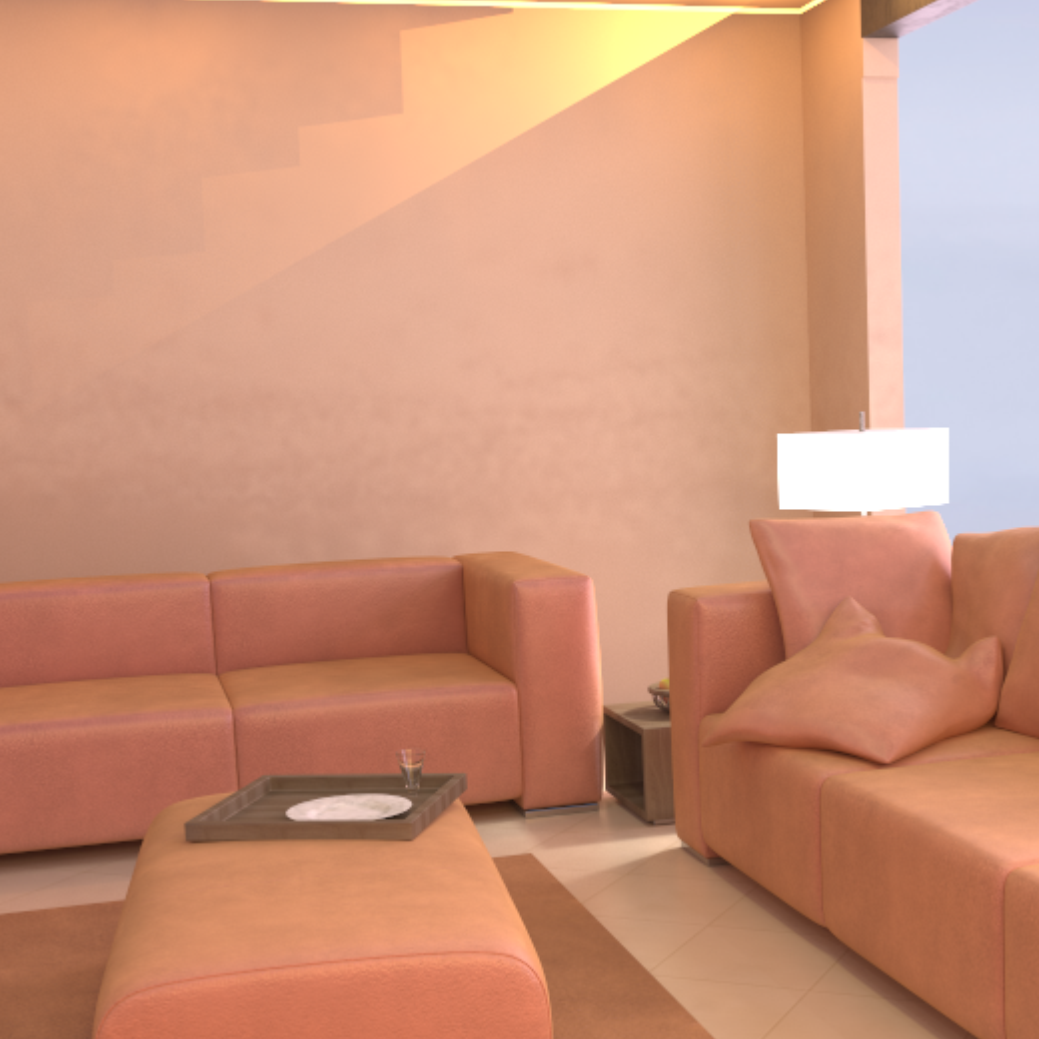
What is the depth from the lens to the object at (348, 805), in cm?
341.6
